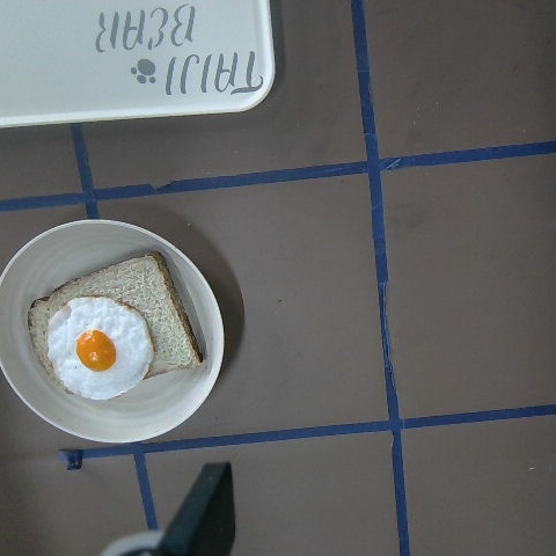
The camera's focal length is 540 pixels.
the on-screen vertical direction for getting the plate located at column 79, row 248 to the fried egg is down
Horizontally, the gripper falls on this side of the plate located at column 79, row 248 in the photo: right
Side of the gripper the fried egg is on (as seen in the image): left
